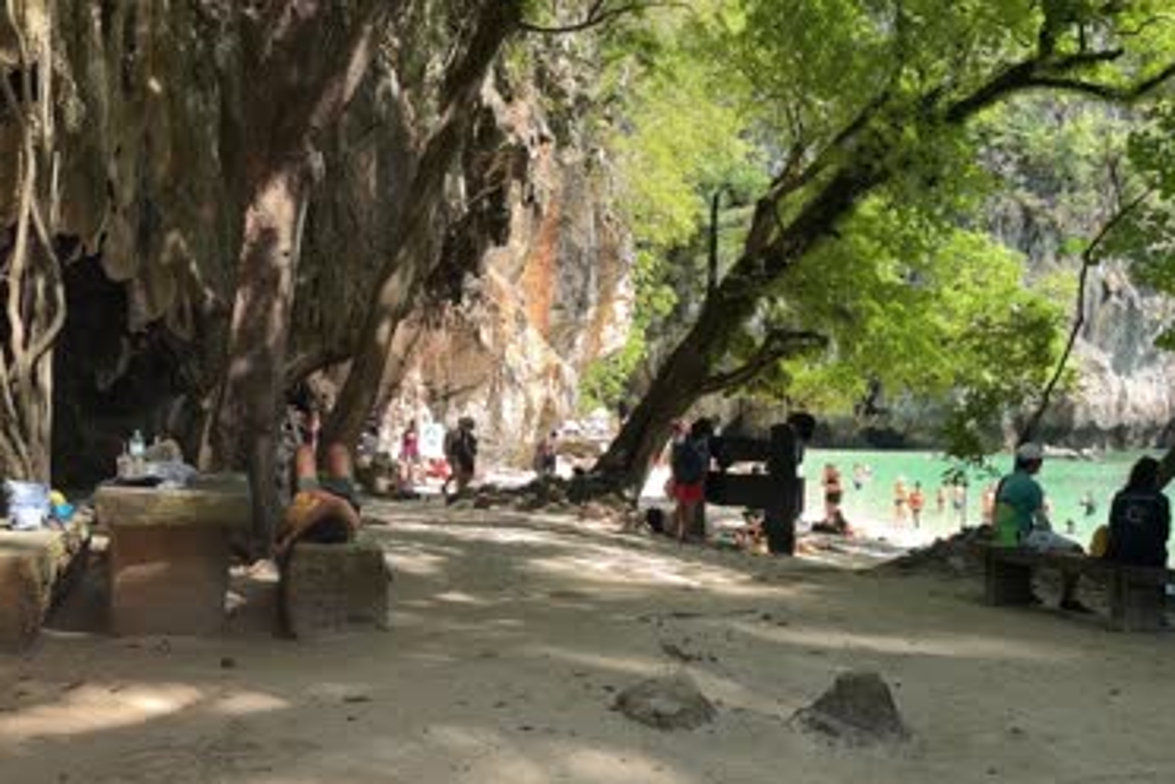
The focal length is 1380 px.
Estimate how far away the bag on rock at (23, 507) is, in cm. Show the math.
Edge pixels: (26, 480), (26, 530)
Real span ≈ 25.0 cm
Span in the image = 530 - 480 = 50 px
Depth = focal length · real span / span in the image = 1380 · 25.0 / 50 = 690.0 cm
